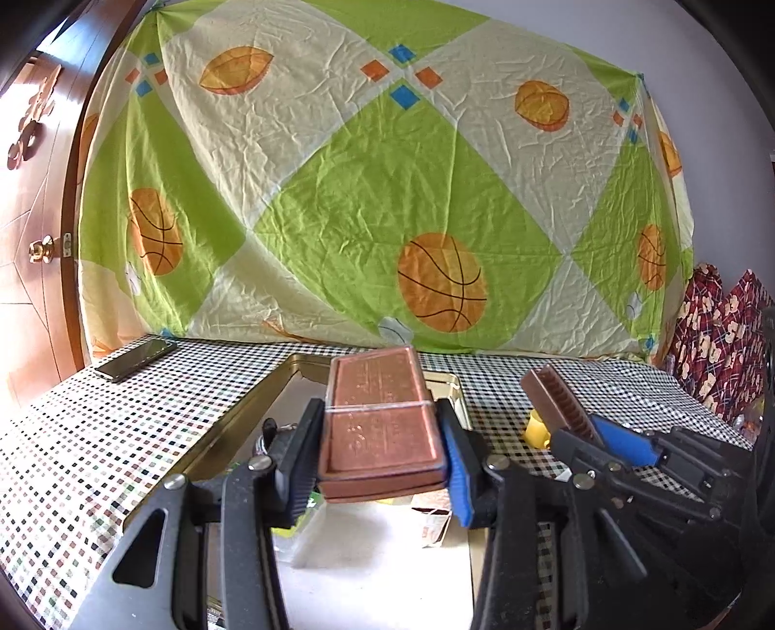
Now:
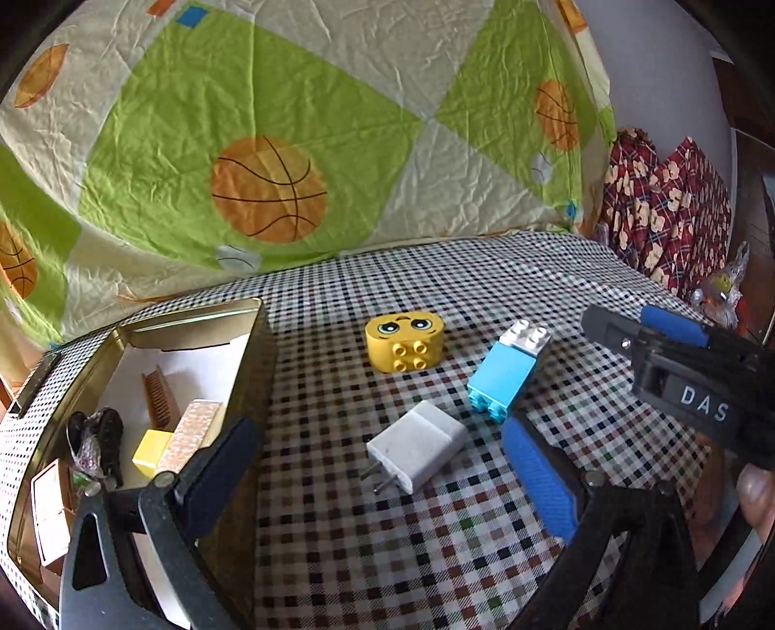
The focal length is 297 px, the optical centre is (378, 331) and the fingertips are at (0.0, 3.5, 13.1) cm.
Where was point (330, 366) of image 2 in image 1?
[496, 437]
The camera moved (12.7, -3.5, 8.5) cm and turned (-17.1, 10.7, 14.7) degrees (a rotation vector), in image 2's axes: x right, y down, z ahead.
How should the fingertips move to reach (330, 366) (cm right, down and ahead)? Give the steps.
Match in image 1: (496, 437)
Lens distortion: too large to triangulate
Depth ≈ 24.9 cm
Right of the camera ≈ -4.2 cm
Down from the camera ≈ 3.0 cm
Offset = (right, down, depth) − fingertips = (-4.2, 3.0, 24.9) − (0.0, 3.5, 13.1) = (-4.2, -0.5, 11.8) cm
Is that point where the fingertips would close? no
